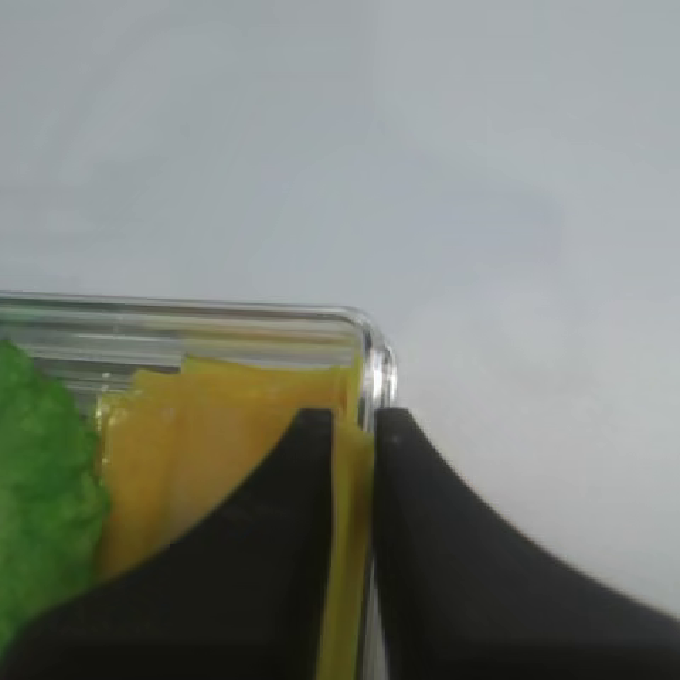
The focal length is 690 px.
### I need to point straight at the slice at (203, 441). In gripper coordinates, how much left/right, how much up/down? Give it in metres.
0.040 metres to the left, 0.032 metres down

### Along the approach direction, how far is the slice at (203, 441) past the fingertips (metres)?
around 0.058 metres

